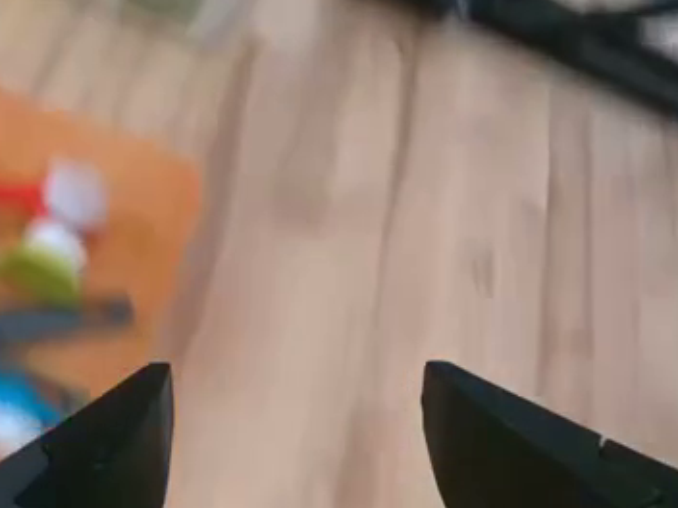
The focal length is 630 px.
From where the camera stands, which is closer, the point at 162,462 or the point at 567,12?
the point at 162,462

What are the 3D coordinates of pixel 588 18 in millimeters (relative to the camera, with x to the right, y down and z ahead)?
(211, -203, 584)

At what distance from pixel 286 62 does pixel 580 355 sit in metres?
0.315

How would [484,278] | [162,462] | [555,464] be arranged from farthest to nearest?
1. [484,278]
2. [162,462]
3. [555,464]

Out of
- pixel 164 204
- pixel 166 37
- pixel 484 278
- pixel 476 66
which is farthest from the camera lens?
pixel 476 66

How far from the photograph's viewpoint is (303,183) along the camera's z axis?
449mm

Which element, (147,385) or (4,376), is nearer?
(147,385)

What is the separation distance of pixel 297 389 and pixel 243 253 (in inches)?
3.75

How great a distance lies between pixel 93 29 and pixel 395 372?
31.7 centimetres

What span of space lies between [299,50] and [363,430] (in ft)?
0.970

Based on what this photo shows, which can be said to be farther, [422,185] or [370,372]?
[422,185]

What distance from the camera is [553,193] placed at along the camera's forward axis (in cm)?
55.5

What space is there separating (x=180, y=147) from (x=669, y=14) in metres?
0.425

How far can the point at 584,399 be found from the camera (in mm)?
478

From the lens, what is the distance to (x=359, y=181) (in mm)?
472

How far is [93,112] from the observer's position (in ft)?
1.314

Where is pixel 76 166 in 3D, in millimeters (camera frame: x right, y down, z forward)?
(-150, -50, 340)

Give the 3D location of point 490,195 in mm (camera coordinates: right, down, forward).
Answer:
(117, -46, 524)

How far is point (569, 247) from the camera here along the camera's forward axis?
1.761 ft

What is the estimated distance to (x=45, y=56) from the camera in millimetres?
401

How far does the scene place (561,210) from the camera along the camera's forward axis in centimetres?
55.1

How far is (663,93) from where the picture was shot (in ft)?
2.145

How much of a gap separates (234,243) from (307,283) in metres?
0.056
